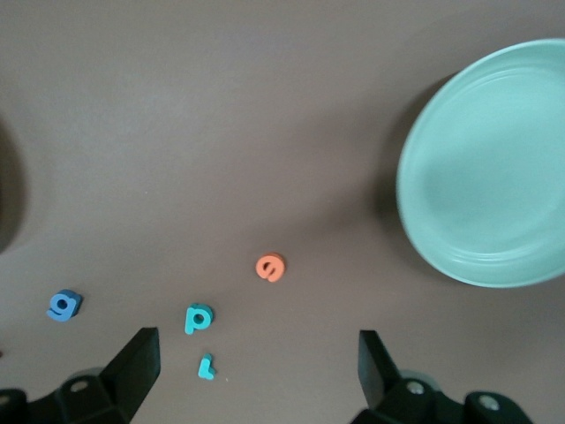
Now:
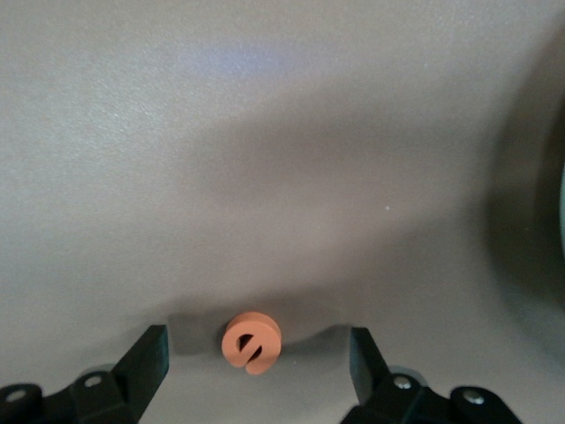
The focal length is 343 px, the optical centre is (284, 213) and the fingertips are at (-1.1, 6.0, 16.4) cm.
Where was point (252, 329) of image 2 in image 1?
[271, 260]
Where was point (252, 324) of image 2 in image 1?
[272, 258]
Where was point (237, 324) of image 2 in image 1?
[264, 258]
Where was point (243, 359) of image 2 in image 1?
[265, 274]
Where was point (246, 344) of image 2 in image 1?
[267, 266]
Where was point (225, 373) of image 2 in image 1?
[255, 278]
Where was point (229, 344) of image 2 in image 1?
[259, 266]
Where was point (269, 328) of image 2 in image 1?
[280, 261]
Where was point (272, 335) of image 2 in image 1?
[281, 264]
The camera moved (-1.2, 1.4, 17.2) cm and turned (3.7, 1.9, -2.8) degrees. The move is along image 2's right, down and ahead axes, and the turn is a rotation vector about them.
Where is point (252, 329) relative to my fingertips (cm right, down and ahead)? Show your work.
Same point in image 1: (271, 260)
Lens distortion: small
Corrected for the turn = (271, 260) rotated by (-3.7, -1.9, 2.8) degrees = (257, 282)
Parallax in y = 282 - 329 = -47 px
Pixels from centre = 282 - 213 = 69 px
Depth = (focal length × move down - pixels from centre × move ahead) / parallax = (343 × 1.4 - 69 × 17.2) / (-47) = (480.2 - 1186.8) / (-47) = -706.6 / (-47) = 15.0 cm
Right of the camera = (x - centre x) × depth / focal length = (252 - 284) × 15.0 / 343 = -1.4 cm
Down from the camera = (y - centre y) × depth / focal length = (329 - 213) × 15.0 / 343 = 5.1 cm
From the fingertips = (right, down, depth) - fingertips = (-1.4, 5.1, 15.0) - (-1.1, 6.0, 16.4) = (-0.3, -0.9, -1.4) cm
Between the fingers? yes
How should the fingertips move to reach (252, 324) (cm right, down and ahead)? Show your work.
Same point in image 1: (272, 258)
Lens distortion: small
Corrected for the turn = (272, 258) rotated by (-3.7, -1.9, 2.8) degrees = (258, 280)
Parallax in y = 280 - 324 = -44 px
Pixels from centre = 280 - 213 = 67 px
Depth = (focal length × move down - pixels from centre × move ahead) / parallax = (343 × 1.4 - 67 × 17.2) / (-44) = (480.2 - 1152.4) / (-44) = -672.2 / (-44) = 15.3 cm
Right of the camera = (x - centre x) × depth / focal length = (252 - 284) × 15.3 / 343 = -1.4 cm
Down from the camera = (y - centre y) × depth / focal length = (324 - 213) × 15.3 / 343 = 5.0 cm
From the fingertips = (right, down, depth) - fingertips = (-1.4, 5.0, 15.3) - (-1.1, 6.0, 16.4) = (-0.3, -1.0, -1.1) cm
Between the fingers? maybe
